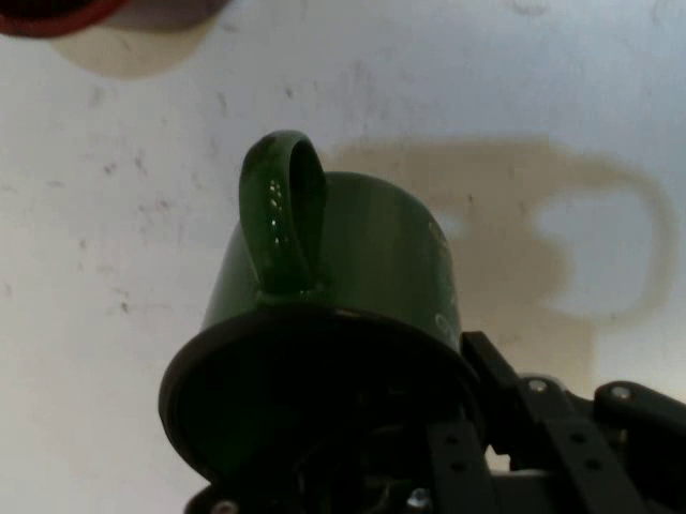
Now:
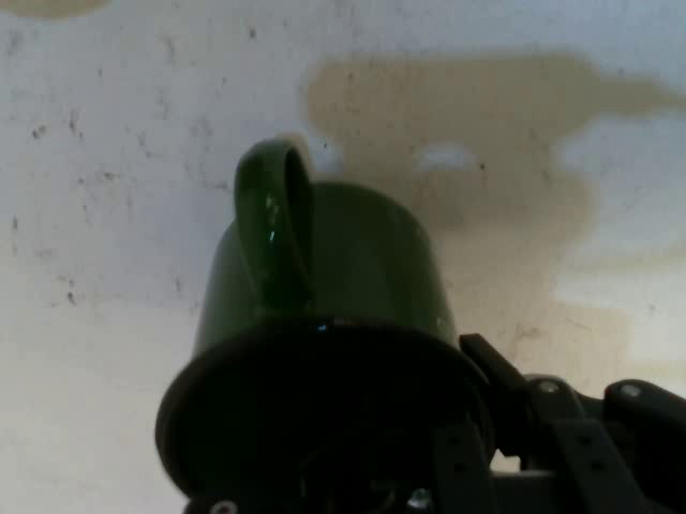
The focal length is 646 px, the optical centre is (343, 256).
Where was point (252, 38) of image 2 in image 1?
[289, 97]
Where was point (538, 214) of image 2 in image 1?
[517, 239]
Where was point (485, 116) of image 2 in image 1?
[472, 159]
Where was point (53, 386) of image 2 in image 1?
[102, 387]
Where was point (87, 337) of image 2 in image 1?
[136, 343]
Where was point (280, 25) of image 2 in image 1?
[310, 86]
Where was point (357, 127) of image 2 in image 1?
[370, 167]
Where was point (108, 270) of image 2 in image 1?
[159, 284]
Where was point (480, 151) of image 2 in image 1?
[469, 187]
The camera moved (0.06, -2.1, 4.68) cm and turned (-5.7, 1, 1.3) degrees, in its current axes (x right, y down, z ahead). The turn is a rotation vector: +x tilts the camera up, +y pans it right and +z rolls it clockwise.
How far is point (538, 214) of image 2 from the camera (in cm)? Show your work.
In image 1: (517, 239)
Lens distortion: small
With the camera's turn undone = (517, 239) rotated by (5.7, -1, -1.3) degrees = (505, 171)
Parallax in y = 171 − 214 = -43 px
Pixels from centre = 171 − 256 = -85 px
Depth = (focal length × move down − pixels from centre × move ahead) ÷ parallax = (646 × (-2.1) − (-85) × 4.68) ÷ (-43) = (-1356.6 − (-397.8)) ÷ (-43) = -958.8 ÷ (-43) = 22.3 cm
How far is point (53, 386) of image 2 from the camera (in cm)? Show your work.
In image 1: (102, 387)
Lens distortion: small
With the camera's turn undone = (102, 387) rotated by (5.7, -1, -1.3) degrees = (95, 327)
Parallax in y = 327 − 386 = -59 px
Pixels from centre = 327 − 256 = 71 px
Depth = (focal length × move down − pixels from centre × move ahead) ÷ parallax = (646 × (-2.1) − 71 × 4.68) ÷ (-59) = (-1356.6 − 332.28) ÷ (-59) = -1688.88 ÷ (-59) = 28.6 cm
